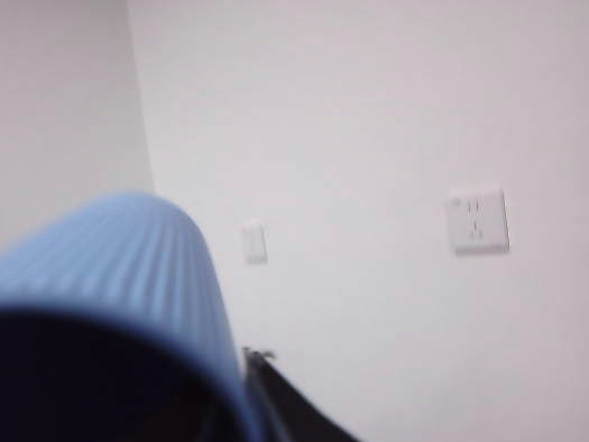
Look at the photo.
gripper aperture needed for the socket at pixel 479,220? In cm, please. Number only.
8.3
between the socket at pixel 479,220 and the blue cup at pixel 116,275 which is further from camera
socket
